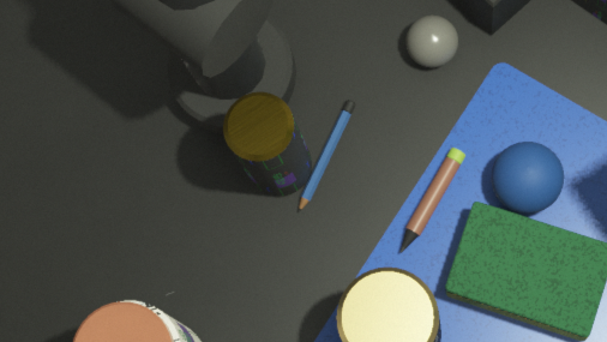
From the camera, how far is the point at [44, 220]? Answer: About 118.9 centimetres
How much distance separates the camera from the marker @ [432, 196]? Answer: About 114.3 centimetres
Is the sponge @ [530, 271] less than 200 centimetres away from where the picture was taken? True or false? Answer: True
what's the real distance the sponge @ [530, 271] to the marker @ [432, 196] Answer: About 10.1 centimetres
